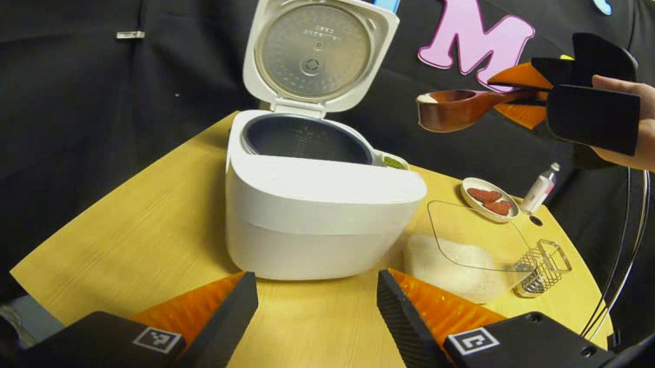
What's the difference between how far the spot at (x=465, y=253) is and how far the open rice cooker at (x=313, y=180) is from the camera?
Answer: ~19.7 centimetres
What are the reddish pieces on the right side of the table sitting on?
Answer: They are sitting on a small white plate.
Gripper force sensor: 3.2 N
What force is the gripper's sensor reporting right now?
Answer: 3.2 N
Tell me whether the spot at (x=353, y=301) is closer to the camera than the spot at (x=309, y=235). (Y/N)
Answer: N
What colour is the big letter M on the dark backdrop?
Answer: The letter M is pink.
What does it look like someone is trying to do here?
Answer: It looks like a spoon or ladle is being used to scoop or serve food, perhaps rice from the cooker.
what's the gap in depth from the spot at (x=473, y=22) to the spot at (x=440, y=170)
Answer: ~27.6 centimetres
